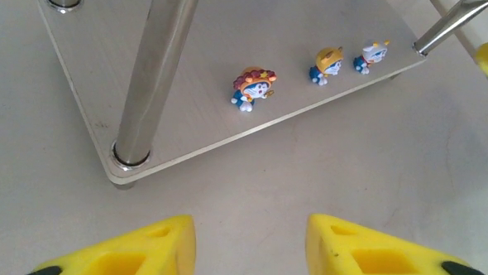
1. For the fingers to point straight at the leg @ (170, 36), how much horizontal and vertical travel is needed?
Options: left: 3.3 cm, then down: 4.1 cm | right: 3.3 cm, then down: 4.1 cm | right: 3.3 cm, then up: 4.1 cm | left: 3.3 cm, then up: 4.1 cm
left: 3.3 cm, then up: 4.1 cm
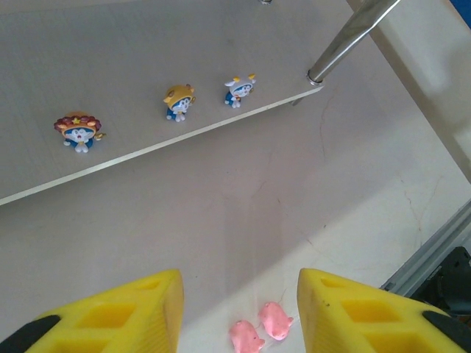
2. For the fingers to point straight at the slim metal leg @ (352, 39), how much horizontal and vertical travel is needed?
Options: right: 14.8 cm, then down: 7.1 cm | left: 14.8 cm, then down: 7.1 cm | right: 14.8 cm, then up: 7.1 cm | left: 14.8 cm, then up: 7.1 cm
right: 14.8 cm, then up: 7.1 cm
